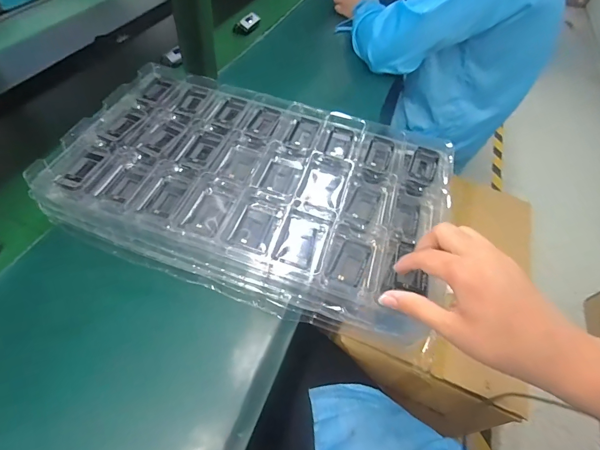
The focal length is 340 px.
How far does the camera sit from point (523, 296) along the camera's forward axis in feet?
0.959

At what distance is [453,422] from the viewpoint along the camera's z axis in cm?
67.9

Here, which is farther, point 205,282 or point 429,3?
point 429,3

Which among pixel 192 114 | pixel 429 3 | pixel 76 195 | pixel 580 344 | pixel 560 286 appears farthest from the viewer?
pixel 560 286

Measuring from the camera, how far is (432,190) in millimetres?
487

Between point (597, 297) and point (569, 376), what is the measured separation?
47.55 inches

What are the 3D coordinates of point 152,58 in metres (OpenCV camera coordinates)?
(-0.383, -0.430, 0.855)

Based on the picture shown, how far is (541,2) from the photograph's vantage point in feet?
2.313

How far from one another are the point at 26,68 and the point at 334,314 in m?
1.143

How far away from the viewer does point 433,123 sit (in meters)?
0.928

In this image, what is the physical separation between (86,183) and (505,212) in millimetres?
851

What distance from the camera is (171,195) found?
0.450 meters

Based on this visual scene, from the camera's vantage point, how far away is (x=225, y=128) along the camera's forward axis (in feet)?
1.640

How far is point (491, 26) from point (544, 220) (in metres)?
1.146

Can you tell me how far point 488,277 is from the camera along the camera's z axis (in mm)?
290

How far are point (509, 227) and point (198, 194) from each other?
721 mm

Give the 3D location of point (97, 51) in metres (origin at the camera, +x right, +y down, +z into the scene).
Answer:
(-0.493, -0.421, 0.790)

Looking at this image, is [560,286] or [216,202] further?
[560,286]

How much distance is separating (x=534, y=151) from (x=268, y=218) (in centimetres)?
172.9

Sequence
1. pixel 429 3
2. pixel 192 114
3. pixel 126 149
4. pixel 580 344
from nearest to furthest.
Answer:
pixel 580 344 → pixel 126 149 → pixel 192 114 → pixel 429 3

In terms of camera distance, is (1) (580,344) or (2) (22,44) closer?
(1) (580,344)

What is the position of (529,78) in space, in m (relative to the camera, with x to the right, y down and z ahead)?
(0.522, -0.337, 0.839)

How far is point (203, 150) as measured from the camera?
0.478 m
